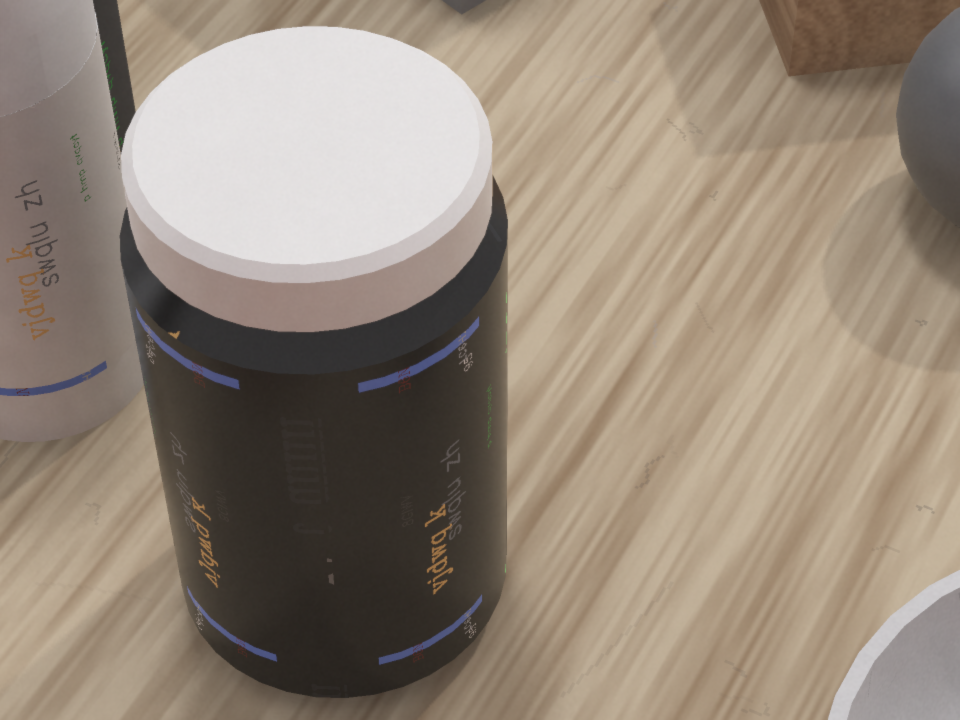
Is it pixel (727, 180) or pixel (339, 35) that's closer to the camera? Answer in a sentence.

Pixel (339, 35) sits closer.

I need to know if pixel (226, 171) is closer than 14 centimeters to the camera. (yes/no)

no

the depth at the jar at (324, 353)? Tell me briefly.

Maybe 34.1 centimeters.

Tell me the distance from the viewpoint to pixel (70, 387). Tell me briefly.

Estimated at 45.1 centimeters.

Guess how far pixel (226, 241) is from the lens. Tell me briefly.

Roughly 33.3 centimeters from the viewpoint.

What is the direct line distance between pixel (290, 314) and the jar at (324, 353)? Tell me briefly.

Approximately 1.0 centimeters.

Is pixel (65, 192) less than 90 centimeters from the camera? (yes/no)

yes

